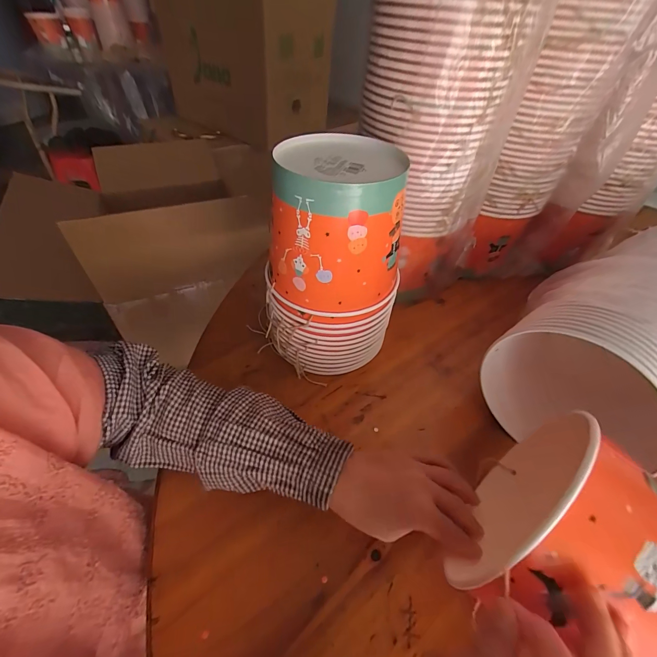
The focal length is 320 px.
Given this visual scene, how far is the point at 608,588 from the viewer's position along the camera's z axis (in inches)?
6.97

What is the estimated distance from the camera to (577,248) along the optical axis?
0.565m

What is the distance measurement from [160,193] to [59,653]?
121.0cm

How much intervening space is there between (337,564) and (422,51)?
0.473m

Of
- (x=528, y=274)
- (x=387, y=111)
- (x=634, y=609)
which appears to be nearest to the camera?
(x=634, y=609)

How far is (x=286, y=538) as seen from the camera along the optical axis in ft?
0.979

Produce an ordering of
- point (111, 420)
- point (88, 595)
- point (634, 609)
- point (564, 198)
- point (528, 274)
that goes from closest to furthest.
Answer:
point (634, 609)
point (88, 595)
point (111, 420)
point (564, 198)
point (528, 274)

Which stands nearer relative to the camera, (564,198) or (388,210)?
(388,210)

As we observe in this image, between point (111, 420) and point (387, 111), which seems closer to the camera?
point (111, 420)

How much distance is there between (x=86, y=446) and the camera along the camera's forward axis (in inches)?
9.91

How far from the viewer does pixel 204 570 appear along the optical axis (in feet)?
0.910

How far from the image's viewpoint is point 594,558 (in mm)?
181

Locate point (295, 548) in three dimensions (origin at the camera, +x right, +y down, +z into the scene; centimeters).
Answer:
(-3.0, 19.9, 29.4)

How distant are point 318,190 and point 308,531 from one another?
30.4 centimetres

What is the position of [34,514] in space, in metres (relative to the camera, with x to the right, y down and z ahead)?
(-0.191, 0.121, 0.211)

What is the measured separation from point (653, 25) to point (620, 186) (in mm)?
219

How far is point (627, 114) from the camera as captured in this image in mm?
356

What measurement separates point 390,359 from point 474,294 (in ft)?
0.734

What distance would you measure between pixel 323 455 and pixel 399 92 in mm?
364

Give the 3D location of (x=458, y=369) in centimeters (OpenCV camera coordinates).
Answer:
(18.0, 5.8, 45.1)

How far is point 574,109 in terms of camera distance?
36.7 cm

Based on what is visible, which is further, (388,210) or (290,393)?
(290,393)

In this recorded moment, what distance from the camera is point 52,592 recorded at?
20.5 centimetres
